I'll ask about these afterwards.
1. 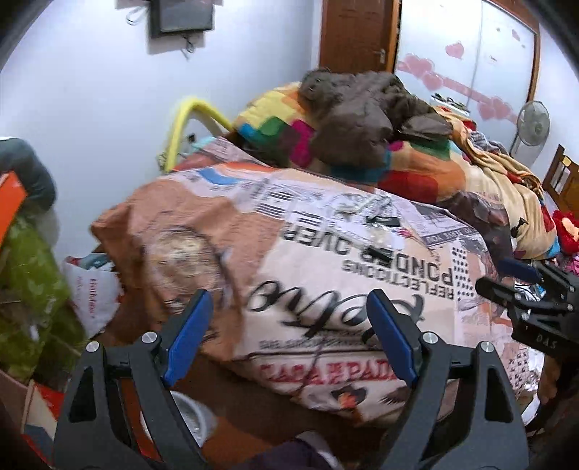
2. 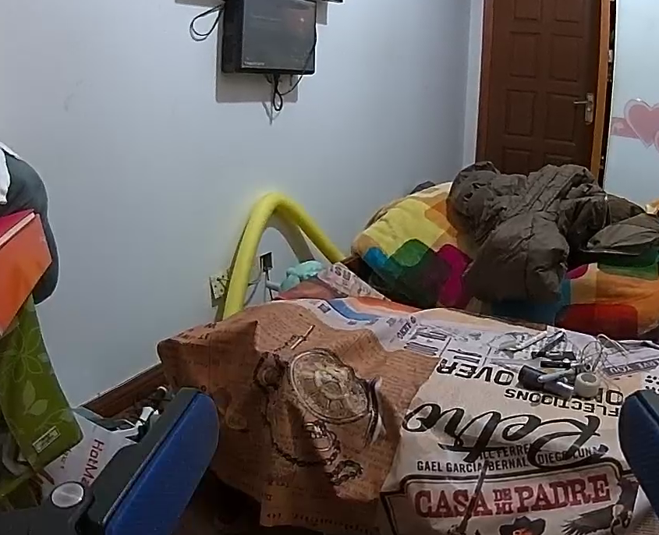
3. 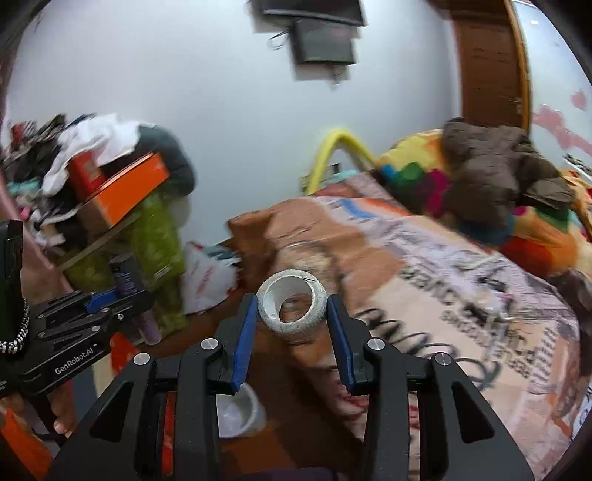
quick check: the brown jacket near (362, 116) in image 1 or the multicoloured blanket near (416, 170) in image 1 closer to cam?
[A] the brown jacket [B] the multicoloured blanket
[A] the brown jacket
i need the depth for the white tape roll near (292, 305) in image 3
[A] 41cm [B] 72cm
[A] 41cm
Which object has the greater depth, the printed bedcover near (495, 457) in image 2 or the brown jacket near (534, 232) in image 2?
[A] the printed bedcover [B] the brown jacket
[B] the brown jacket
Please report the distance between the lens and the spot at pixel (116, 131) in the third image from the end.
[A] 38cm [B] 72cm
[B] 72cm
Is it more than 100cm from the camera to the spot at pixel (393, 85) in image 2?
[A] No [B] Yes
[B] Yes
